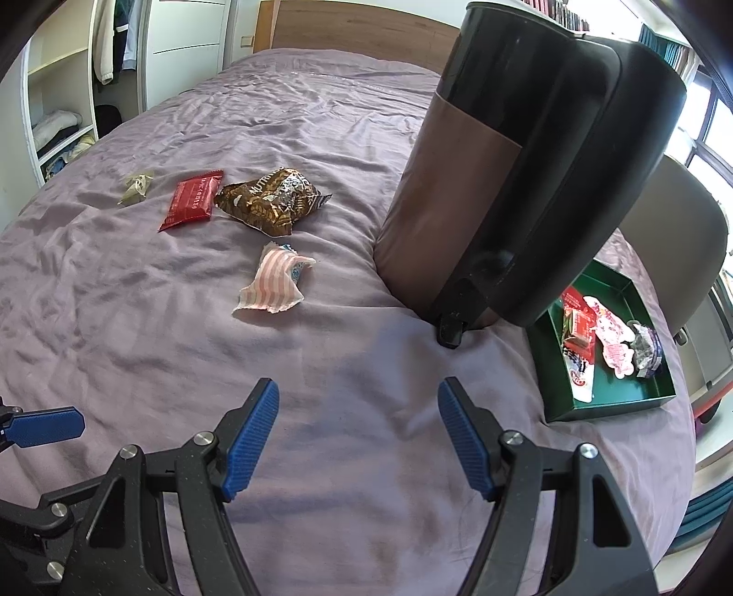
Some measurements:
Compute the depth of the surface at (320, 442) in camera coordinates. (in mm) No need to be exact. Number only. 148
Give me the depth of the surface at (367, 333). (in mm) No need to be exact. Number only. 187
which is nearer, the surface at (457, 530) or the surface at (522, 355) surface at (457, 530)
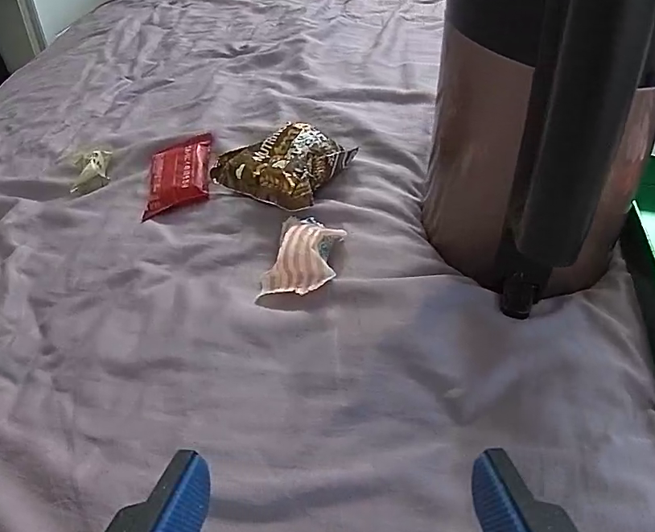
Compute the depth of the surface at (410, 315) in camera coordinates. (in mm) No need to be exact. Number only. 278
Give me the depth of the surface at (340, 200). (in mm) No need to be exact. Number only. 361
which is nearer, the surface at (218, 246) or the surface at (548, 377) surface at (548, 377)
